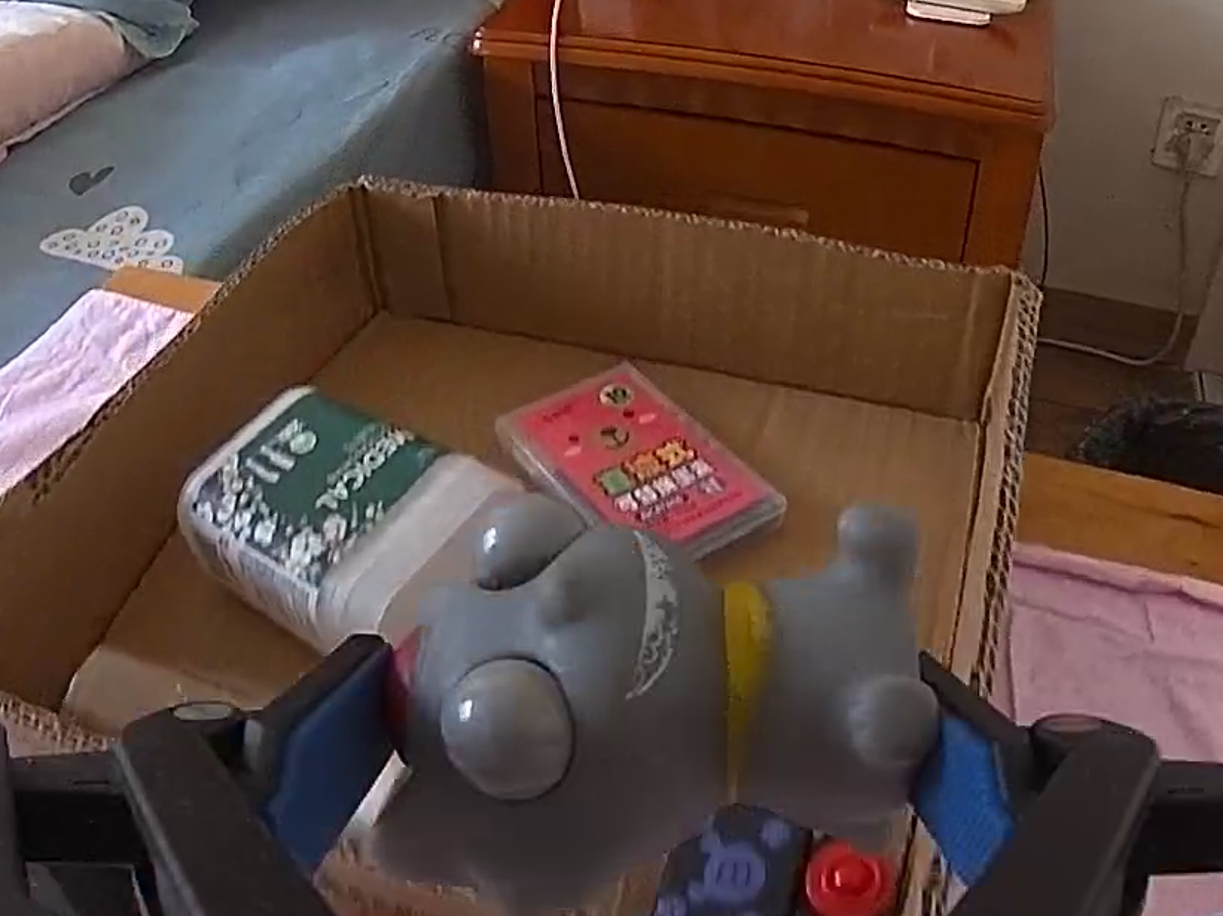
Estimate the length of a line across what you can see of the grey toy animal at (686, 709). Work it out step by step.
True span ≈ 6.0 cm
Opposite edges: (405, 700), (937, 717)
Span in the image = √((937 - 405)² + (717 - 700)²) = 532 px
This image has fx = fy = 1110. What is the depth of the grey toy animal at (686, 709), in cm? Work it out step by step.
Depth = focal length · true span / span in the image = 1110 · 6.0 / 532 = 12.5 cm
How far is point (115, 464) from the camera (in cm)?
30.6
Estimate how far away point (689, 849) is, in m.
0.231
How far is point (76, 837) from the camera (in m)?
0.078
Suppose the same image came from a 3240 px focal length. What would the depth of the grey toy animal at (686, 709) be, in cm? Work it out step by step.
Depth = focal length · true span / span in the image = 3240 · 6.0 / 532 = 36.5 cm
